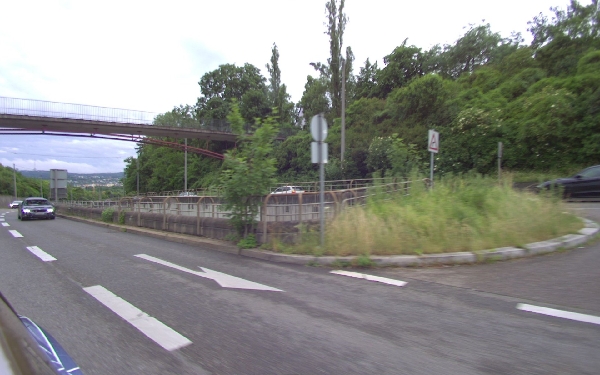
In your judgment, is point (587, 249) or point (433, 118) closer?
point (587, 249)

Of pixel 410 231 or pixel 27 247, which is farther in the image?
pixel 27 247

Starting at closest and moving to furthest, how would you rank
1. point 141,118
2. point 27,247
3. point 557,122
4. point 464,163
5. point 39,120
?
point 27,247 < point 557,122 < point 464,163 < point 39,120 < point 141,118

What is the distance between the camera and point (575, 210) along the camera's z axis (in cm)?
733

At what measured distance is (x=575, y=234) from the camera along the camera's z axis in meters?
6.49

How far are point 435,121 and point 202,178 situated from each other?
3838 centimetres

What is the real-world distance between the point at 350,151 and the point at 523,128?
1217 cm

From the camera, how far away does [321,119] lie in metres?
6.88

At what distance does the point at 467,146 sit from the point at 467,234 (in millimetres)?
17230

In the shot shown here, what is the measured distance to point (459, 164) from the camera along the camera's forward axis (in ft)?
69.7

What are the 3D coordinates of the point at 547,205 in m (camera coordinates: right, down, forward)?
(6.15, 0.44, 7.61)

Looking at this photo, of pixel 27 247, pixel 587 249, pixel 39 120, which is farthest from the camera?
pixel 39 120

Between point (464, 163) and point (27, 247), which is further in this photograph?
point (464, 163)

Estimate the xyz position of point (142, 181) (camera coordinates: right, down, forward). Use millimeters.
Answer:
(-35660, -1236, 72595)

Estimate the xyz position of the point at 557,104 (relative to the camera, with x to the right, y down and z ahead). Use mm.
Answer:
(15292, -4645, 18158)

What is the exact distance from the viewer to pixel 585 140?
17307 millimetres

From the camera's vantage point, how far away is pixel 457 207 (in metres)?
7.11

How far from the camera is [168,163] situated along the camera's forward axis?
208ft

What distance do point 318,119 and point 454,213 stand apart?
12.2ft

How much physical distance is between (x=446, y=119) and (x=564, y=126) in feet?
23.1

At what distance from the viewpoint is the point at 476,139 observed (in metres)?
20.9

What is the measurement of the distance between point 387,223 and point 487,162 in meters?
16.7

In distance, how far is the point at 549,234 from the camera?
6669 millimetres
